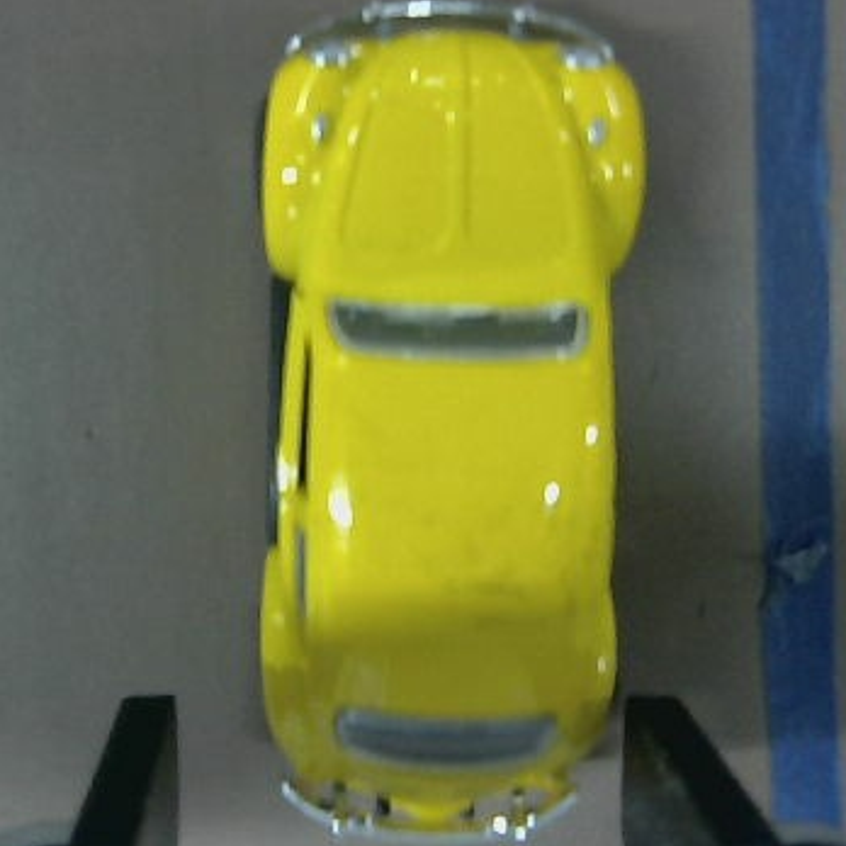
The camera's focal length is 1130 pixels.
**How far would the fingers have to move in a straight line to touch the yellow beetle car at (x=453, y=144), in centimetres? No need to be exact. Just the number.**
9

